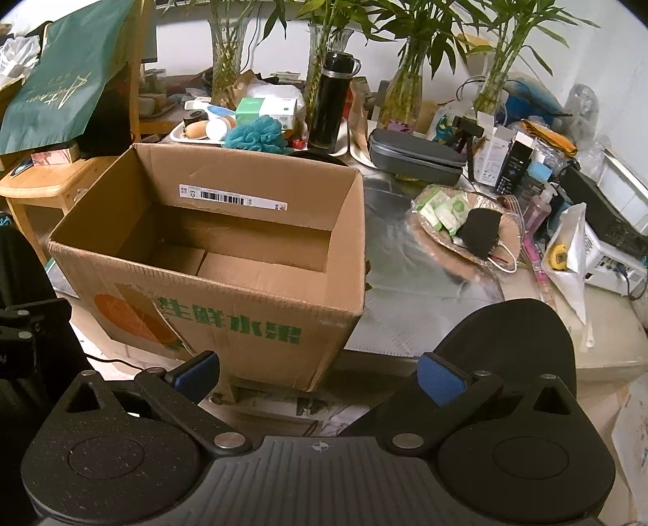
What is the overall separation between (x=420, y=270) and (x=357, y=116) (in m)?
0.40

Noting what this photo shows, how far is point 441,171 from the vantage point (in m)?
0.56

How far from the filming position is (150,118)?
2.878ft

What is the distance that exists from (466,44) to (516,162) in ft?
1.01

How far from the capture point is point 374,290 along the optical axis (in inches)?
16.90

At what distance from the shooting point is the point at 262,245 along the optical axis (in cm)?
37.6

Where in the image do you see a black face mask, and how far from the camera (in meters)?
(480, 233), 0.476 meters

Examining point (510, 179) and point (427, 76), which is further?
point (427, 76)

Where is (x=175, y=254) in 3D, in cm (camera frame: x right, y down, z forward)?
(-19.7, -3.7, 38.0)

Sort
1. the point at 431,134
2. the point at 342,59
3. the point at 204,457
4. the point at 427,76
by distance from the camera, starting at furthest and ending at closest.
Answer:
the point at 427,76, the point at 431,134, the point at 342,59, the point at 204,457

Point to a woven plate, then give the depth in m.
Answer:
(512,238), 0.497 m

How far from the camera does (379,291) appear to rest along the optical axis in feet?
1.40

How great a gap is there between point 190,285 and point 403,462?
0.551ft

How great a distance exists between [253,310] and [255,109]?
564mm

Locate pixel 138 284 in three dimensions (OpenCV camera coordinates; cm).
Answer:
(-13.0, 0.2, 19.0)

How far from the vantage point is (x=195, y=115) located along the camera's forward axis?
2.035 feet

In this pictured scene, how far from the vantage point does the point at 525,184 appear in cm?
54.2

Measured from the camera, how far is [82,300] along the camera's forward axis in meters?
0.23

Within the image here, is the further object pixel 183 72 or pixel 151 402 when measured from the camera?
pixel 183 72
